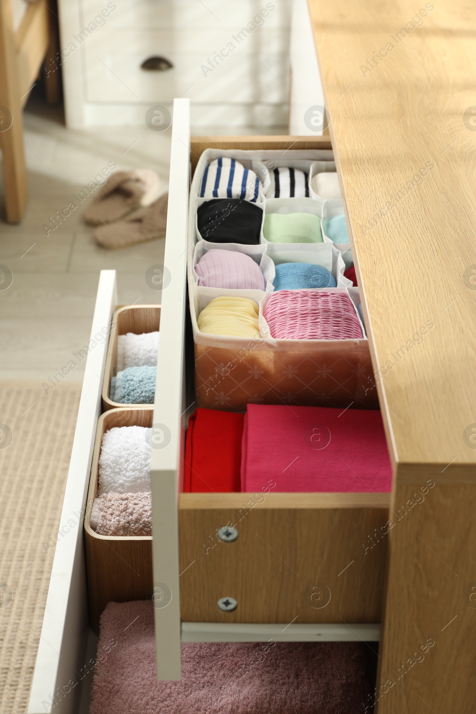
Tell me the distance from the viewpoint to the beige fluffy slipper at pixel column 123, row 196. Maybe 184.0cm.
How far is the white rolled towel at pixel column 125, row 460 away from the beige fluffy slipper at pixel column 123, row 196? Approximately 89.6cm.
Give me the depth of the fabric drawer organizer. 93.1cm.
